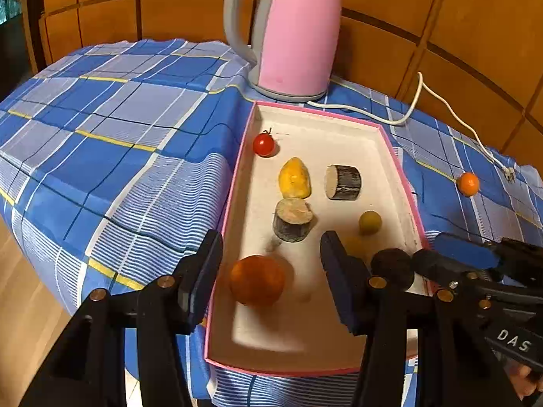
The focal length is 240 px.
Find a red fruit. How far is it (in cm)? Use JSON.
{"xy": [262, 144], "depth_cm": 26.5}
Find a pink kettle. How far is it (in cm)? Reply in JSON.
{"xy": [290, 54], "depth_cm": 32.2}
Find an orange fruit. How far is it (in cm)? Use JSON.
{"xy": [256, 277], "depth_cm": 14.7}
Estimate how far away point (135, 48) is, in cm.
51.3
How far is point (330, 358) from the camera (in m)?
0.137
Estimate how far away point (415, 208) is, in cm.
22.2
